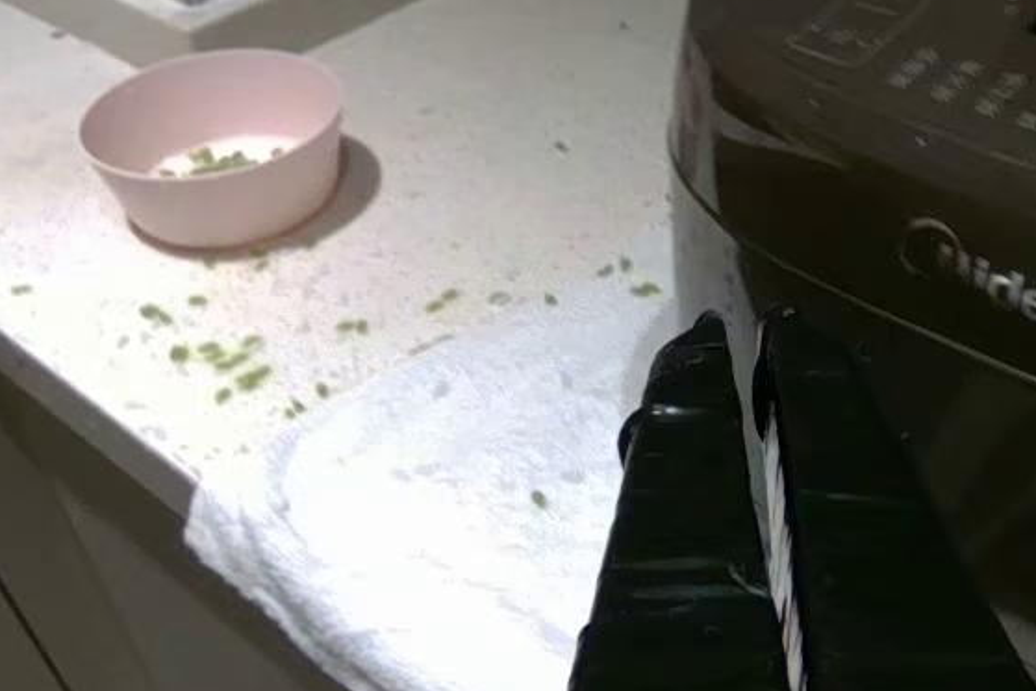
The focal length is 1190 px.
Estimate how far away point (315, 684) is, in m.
0.56
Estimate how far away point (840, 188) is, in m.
0.25
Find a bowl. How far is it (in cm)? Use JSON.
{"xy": [214, 134], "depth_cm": 59.4}
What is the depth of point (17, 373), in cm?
51.9
